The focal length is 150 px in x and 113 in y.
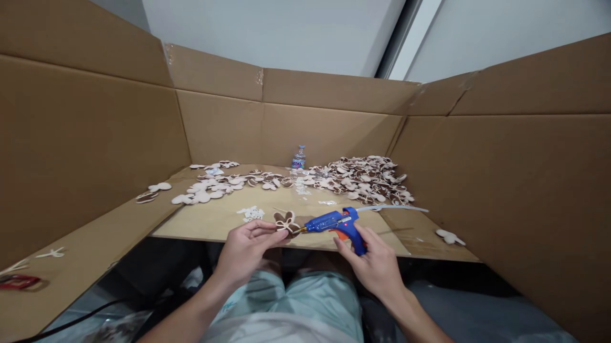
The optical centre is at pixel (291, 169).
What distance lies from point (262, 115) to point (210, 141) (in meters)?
0.316

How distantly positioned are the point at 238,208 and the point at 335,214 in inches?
13.40

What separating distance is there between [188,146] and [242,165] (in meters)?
0.281

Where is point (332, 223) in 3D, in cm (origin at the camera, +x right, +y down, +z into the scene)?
(7.0, 12.3, 25.8)

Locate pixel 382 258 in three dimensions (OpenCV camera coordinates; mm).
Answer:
(133, 173, 221)

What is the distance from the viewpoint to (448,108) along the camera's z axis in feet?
1.723

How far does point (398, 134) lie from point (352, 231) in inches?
30.00

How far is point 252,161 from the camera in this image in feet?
2.882

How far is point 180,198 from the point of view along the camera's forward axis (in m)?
0.470

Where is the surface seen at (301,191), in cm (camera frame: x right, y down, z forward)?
(4.3, 12.0, 63.9)

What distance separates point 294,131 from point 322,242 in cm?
67.9

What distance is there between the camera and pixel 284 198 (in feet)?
1.875

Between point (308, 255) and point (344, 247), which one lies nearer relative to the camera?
point (344, 247)

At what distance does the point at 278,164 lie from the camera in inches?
35.44

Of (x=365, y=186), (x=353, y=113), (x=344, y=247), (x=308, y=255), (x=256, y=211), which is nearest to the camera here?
(x=344, y=247)

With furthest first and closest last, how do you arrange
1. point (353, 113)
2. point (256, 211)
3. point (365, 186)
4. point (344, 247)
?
point (353, 113), point (365, 186), point (256, 211), point (344, 247)

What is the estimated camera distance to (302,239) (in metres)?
0.388

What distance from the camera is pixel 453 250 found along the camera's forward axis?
1.314ft

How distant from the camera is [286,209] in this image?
0.510 meters

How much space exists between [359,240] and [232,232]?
21.4 centimetres

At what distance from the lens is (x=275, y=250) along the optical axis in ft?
2.012
